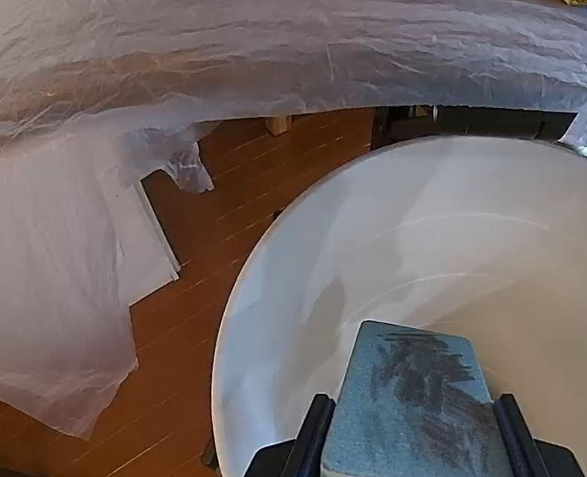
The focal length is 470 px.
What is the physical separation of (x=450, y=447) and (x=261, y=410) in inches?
4.07

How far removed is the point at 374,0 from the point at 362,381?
0.115 meters

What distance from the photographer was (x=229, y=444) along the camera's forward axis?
15.7cm

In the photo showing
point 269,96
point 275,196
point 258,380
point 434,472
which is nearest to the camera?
point 434,472

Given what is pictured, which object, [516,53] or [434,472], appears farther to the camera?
[516,53]

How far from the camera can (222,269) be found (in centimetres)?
113.5

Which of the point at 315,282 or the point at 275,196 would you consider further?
the point at 275,196

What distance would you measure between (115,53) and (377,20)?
7.8 centimetres

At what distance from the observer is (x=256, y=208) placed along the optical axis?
123.0 cm

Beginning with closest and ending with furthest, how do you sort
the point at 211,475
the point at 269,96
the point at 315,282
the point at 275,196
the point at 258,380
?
the point at 269,96, the point at 258,380, the point at 315,282, the point at 211,475, the point at 275,196

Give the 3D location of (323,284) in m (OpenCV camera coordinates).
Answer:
(0.015, 0.023, 0.235)

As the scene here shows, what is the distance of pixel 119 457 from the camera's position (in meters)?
0.888

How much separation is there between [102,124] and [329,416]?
0.307 feet

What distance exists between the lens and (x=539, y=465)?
76 millimetres

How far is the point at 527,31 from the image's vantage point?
12.1 centimetres

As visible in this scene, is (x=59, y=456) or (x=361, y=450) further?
(x=59, y=456)

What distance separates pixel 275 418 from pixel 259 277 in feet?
0.203

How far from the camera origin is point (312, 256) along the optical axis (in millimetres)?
231

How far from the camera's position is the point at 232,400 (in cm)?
17.0

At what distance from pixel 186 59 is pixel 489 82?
8.0cm

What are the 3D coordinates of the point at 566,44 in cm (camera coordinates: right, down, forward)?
(7.9, -6.4, 11.7)

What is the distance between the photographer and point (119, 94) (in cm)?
11.4

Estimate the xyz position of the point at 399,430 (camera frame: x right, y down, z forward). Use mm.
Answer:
(24, 45, 100)
